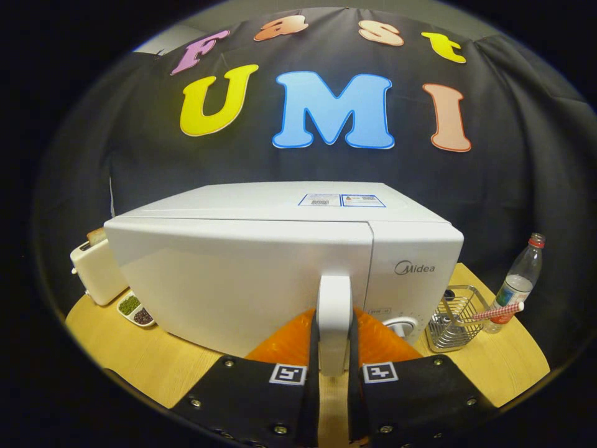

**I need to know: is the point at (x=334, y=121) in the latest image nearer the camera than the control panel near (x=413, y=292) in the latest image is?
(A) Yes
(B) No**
B

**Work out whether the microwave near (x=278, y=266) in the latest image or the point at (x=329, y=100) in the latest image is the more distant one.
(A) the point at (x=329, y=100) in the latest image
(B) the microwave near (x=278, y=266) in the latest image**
A

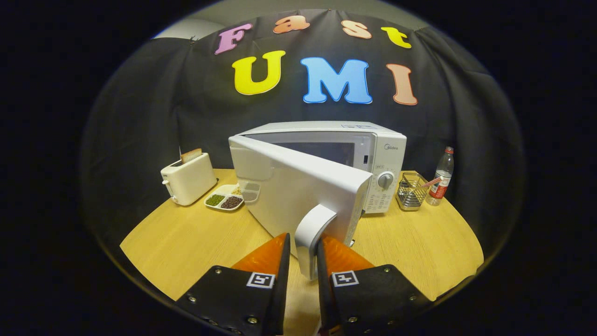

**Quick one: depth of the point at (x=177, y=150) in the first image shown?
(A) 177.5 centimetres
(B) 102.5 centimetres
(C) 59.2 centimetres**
C

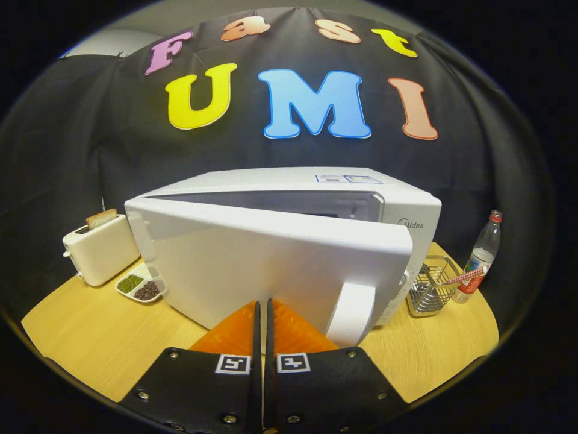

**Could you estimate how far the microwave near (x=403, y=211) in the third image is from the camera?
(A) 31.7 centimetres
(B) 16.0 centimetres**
B

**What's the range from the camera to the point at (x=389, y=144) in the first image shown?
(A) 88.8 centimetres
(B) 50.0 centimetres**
B

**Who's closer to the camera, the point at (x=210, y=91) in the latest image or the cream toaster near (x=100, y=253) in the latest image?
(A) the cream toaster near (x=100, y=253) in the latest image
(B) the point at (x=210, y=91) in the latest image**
A

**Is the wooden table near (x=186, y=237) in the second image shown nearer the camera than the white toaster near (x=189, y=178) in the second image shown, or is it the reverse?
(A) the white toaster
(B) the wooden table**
B

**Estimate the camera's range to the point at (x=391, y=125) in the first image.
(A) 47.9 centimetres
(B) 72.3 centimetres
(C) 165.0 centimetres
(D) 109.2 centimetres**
A

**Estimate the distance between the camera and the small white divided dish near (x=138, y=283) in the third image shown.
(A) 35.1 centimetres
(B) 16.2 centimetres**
A

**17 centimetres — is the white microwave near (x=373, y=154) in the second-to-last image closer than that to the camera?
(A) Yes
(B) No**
B

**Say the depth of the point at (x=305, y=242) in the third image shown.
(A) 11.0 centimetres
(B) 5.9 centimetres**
A

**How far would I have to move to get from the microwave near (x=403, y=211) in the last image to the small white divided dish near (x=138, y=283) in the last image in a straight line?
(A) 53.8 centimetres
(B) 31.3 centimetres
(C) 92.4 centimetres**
A

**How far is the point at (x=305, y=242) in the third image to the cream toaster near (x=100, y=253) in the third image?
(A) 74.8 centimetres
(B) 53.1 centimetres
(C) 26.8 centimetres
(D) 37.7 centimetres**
B

